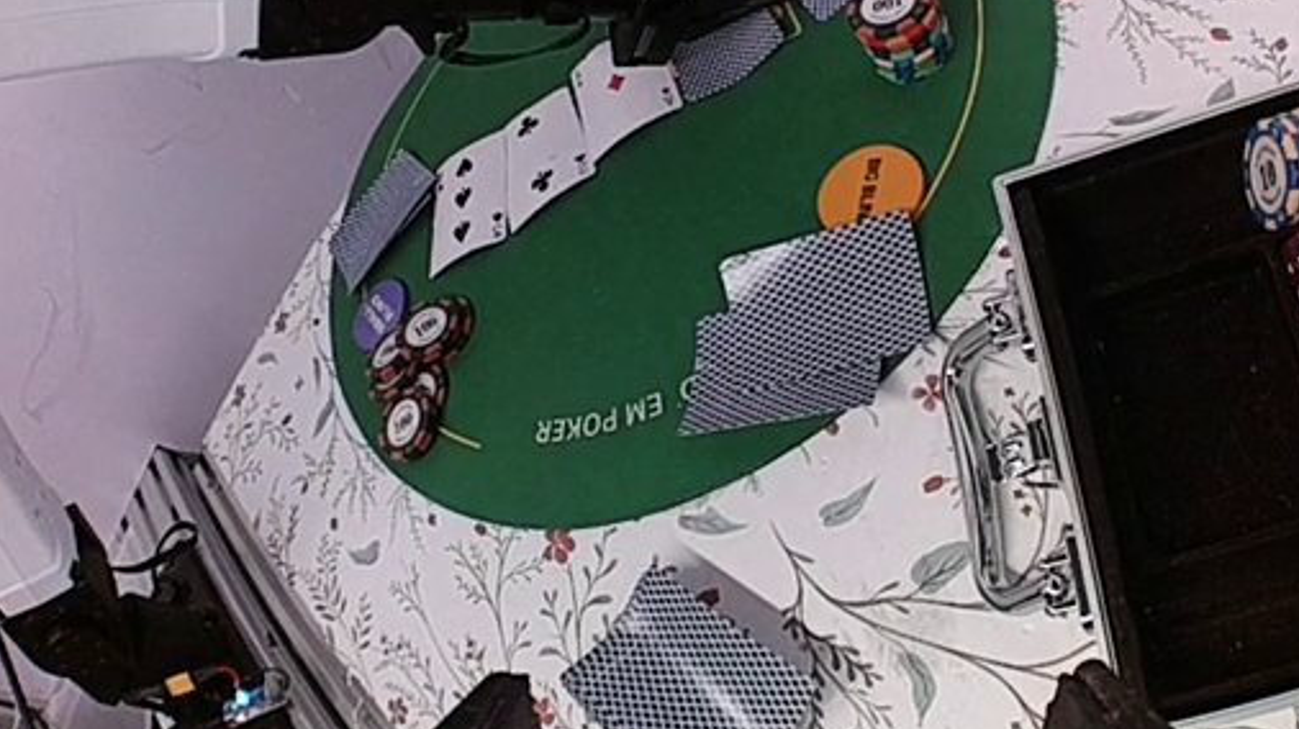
Is the orange button at (868, 186) closest to the left or right edge of the photo?
[1] right
[2] left
-> 1
If someone looks at this photo as it is, which side, right or left, should they search for the orange button at (868, 186)?
[1] left
[2] right
-> 2
A horizontal line sweeps down the photo from the top edge. Which of the face-down deck or the orange button at (868, 186) does it touch first?
[1] the face-down deck
[2] the orange button
-> 2
